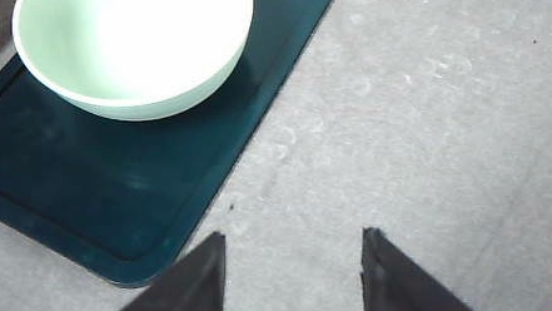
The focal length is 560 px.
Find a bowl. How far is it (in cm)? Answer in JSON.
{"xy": [133, 15], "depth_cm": 37.6}
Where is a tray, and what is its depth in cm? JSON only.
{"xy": [110, 193], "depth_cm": 33.2}
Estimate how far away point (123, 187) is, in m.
0.333
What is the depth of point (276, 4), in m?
0.402
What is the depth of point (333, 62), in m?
0.384
